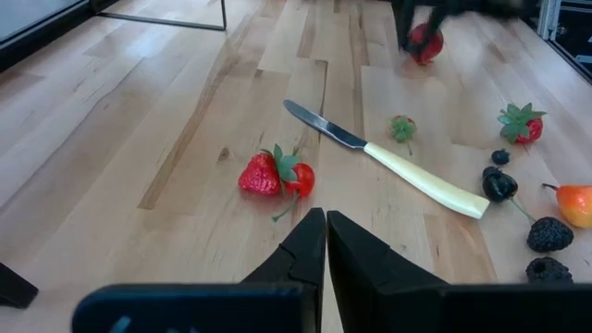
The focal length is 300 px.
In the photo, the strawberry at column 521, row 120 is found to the right of the gripper.
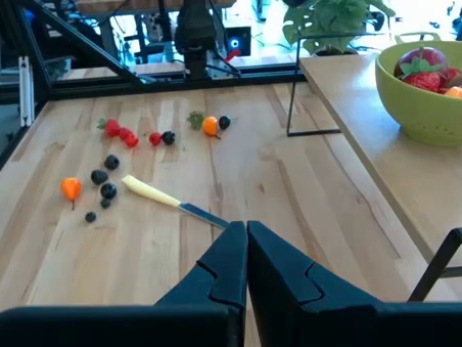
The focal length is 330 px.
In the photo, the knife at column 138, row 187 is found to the left of the gripper.
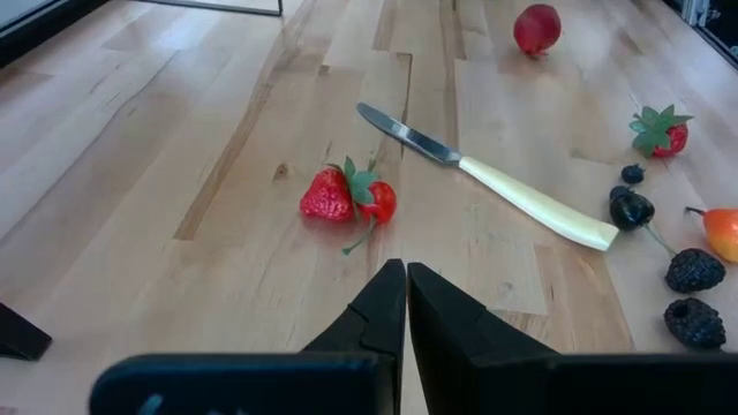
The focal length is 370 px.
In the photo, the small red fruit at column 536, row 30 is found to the right of the gripper.
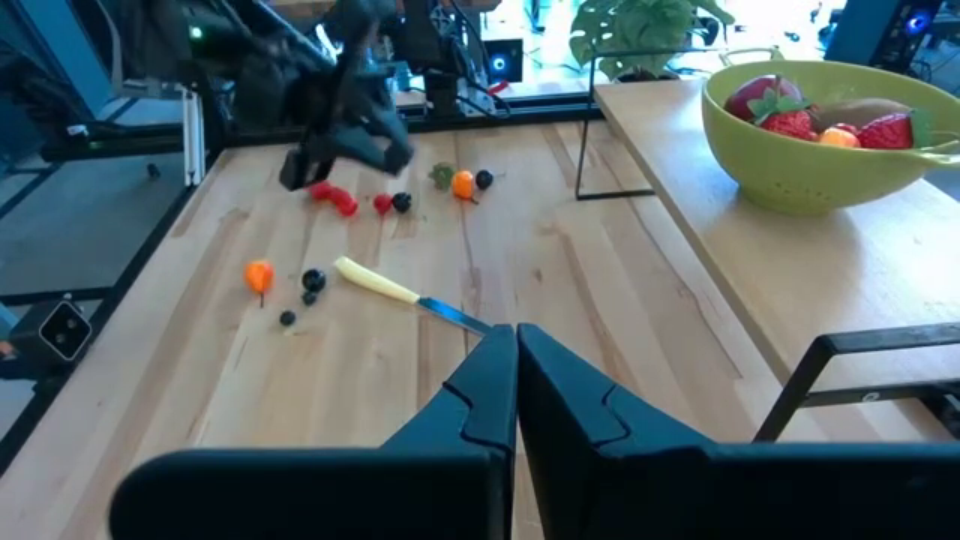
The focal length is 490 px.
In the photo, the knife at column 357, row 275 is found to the left of the gripper.
